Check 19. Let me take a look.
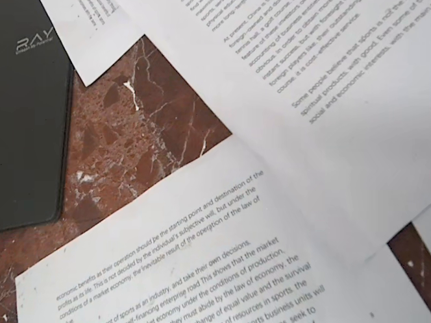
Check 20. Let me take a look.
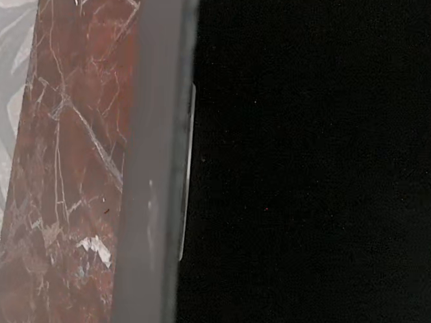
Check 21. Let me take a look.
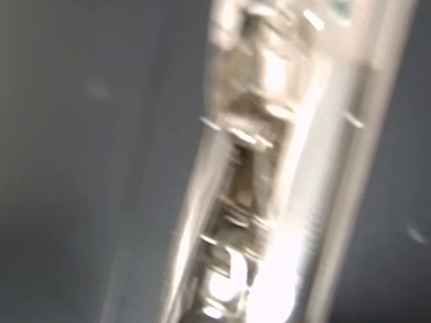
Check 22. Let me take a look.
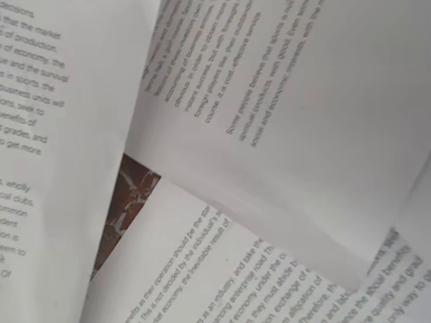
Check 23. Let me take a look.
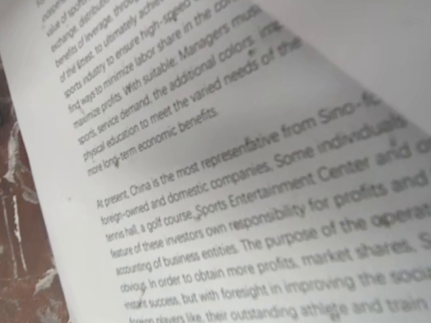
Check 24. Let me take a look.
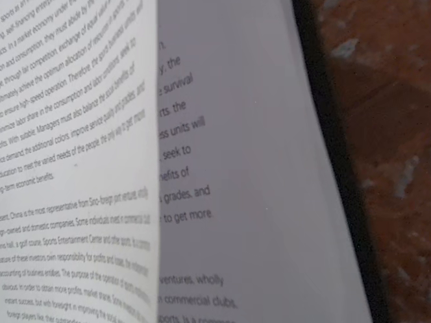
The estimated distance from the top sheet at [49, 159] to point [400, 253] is 12.9 cm.
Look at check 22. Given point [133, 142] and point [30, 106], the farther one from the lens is point [133, 142].
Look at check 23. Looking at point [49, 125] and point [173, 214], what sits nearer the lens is point [173, 214].
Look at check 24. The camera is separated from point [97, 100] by 15.5 cm.
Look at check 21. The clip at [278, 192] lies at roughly 9.7 cm from the camera.
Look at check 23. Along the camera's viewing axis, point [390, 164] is 9.3 cm out.
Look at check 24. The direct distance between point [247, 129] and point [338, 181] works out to 2.7 cm.
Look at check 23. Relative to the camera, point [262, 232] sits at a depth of 11.2 cm.
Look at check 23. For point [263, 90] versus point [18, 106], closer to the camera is point [263, 90].
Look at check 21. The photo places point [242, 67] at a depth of 10.0 cm.
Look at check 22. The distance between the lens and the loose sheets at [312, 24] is 20.5 cm.
